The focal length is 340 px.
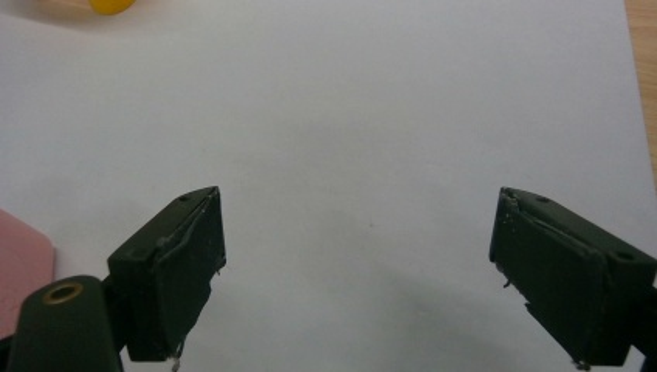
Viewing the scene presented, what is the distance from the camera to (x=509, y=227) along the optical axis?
3.33 inches

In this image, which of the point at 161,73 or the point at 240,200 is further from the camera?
the point at 161,73

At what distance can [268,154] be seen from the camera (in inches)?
6.59

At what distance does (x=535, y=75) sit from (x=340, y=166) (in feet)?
0.429

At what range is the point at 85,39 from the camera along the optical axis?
222 mm

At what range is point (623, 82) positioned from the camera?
0.621 feet

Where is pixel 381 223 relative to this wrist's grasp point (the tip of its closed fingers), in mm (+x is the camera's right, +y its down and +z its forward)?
(15, 10, 34)

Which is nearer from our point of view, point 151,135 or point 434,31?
point 151,135

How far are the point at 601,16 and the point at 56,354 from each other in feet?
1.032

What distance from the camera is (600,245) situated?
0.064m

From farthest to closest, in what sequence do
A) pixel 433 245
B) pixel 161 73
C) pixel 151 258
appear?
pixel 161 73 → pixel 433 245 → pixel 151 258

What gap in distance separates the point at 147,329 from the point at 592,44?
0.890ft

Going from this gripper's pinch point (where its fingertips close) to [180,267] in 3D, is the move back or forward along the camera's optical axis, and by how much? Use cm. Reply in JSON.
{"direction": "back", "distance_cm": 4.1}

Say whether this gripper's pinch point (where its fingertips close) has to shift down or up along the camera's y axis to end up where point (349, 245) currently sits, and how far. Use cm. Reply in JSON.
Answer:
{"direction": "down", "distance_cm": 1.9}

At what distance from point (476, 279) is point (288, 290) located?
74 mm

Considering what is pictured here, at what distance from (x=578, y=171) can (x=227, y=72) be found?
7.65 inches

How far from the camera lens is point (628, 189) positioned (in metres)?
0.152

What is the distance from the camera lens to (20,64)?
20.9 cm

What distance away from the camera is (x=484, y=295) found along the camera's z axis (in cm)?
12.9

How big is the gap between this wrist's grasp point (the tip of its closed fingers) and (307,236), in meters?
0.039

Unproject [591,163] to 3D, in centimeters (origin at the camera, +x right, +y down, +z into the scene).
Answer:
(12.6, -1.1, 16.0)

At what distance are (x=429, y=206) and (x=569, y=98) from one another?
0.110m

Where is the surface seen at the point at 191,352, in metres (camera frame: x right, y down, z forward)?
(-0.049, 0.060, 0.120)

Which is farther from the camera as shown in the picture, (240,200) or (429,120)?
(429,120)

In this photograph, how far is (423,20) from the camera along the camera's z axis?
0.226 m

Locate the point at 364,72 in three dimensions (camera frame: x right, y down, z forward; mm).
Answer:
(22, -67, 199)

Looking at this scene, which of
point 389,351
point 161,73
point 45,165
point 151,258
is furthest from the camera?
point 161,73
